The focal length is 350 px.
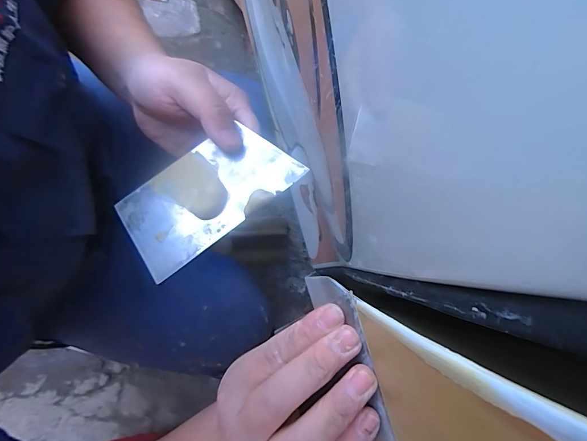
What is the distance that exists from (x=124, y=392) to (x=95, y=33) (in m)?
0.780

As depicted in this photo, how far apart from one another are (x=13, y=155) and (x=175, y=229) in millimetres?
126

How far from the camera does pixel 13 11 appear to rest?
0.257m

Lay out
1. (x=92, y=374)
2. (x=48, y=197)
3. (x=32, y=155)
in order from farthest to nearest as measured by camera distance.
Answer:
(x=92, y=374), (x=48, y=197), (x=32, y=155)

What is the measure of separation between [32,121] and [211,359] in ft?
1.339

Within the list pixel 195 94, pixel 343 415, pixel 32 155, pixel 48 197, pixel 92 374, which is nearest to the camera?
pixel 343 415

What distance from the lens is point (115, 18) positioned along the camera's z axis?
32.1 cm

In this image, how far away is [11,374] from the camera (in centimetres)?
82.9

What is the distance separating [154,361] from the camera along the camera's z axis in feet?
1.794

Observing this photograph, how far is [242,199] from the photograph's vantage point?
256mm

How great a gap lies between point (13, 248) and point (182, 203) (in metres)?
0.137

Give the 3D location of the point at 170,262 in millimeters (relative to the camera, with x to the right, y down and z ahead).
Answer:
(-86, 30, 255)

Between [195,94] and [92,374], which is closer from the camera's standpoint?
[195,94]

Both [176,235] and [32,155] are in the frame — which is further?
[32,155]

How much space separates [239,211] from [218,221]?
1.7 cm

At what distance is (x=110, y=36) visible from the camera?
0.313 m

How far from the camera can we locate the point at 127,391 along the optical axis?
82.8cm

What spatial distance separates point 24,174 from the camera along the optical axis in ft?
0.911

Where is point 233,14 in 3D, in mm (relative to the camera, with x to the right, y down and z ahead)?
(-153, -525, 915)

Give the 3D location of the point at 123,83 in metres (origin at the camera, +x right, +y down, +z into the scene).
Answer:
(-0.145, -0.116, 0.311)

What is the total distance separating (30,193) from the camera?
0.288 meters

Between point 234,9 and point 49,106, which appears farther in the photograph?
point 234,9

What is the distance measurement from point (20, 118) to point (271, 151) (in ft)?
0.608
